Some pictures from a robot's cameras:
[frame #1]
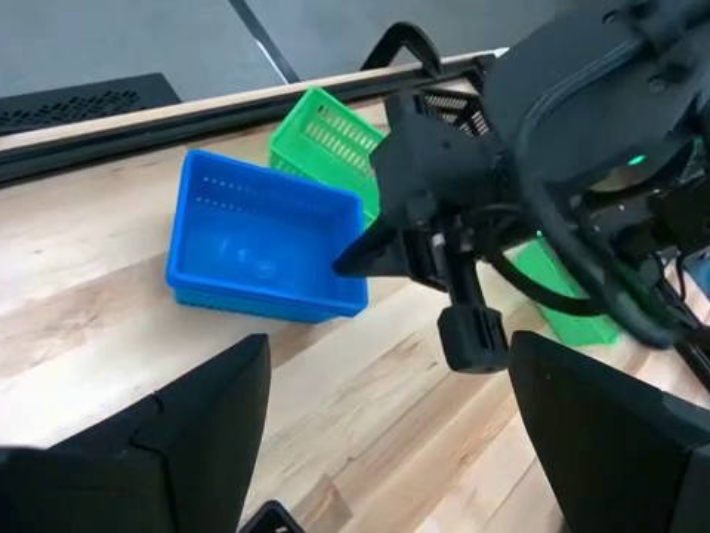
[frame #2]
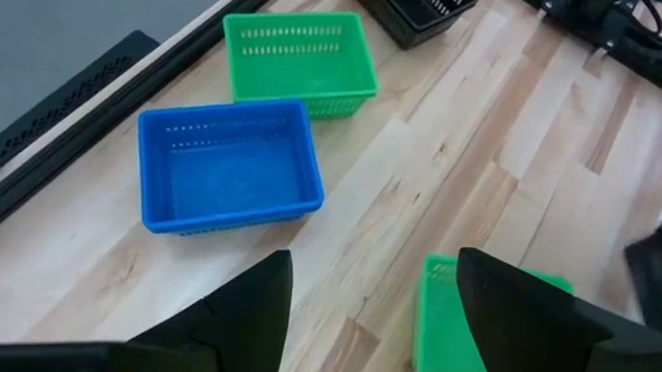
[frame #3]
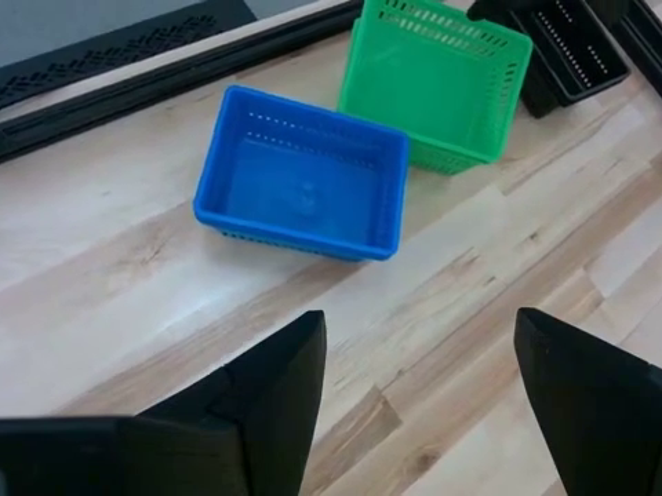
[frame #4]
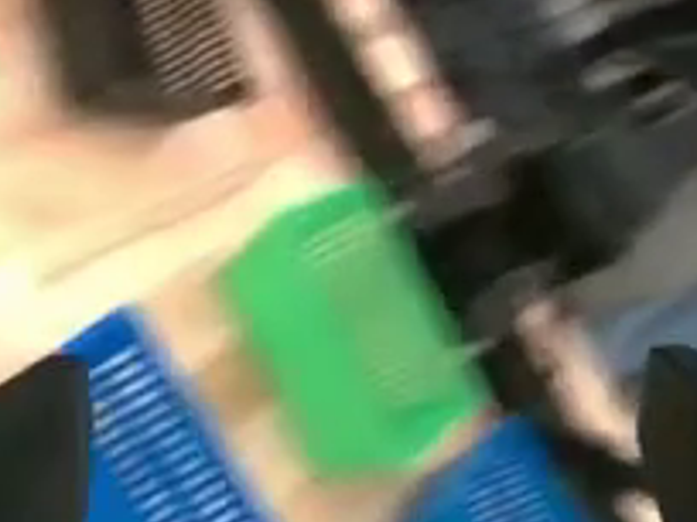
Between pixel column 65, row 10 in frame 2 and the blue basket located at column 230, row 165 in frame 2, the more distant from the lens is pixel column 65, row 10 in frame 2.
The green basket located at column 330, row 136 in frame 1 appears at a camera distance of 51.9 cm.
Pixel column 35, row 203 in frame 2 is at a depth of 38.5 cm.
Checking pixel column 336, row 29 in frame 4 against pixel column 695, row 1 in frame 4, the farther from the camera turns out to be pixel column 336, row 29 in frame 4.
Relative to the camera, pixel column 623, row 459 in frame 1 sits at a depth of 6.9 cm.
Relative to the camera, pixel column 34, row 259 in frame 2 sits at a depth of 36.4 cm.
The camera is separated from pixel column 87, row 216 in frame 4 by 56.6 cm.
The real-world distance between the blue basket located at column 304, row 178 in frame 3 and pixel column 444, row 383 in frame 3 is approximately 22.9 cm.
